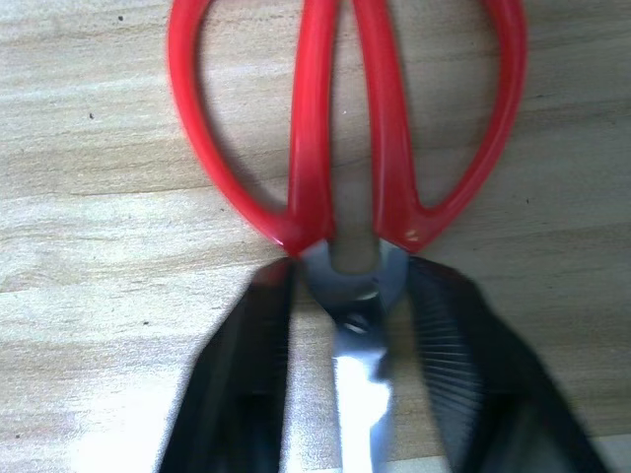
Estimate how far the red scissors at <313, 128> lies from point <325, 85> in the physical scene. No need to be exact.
0.01 m
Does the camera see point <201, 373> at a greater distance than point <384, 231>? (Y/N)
N
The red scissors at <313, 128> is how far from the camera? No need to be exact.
0.10 m
